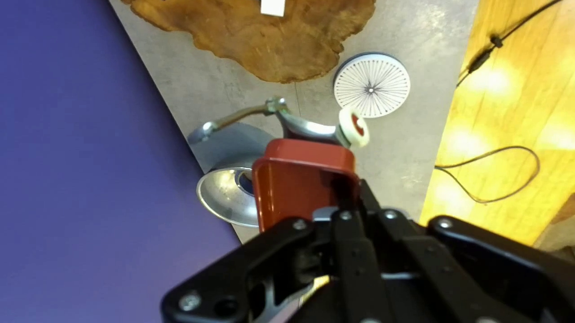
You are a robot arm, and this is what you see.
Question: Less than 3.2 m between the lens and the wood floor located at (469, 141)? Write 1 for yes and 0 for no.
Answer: 1

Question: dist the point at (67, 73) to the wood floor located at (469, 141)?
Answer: 1.595 m

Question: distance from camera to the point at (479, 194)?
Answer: 1.802 m

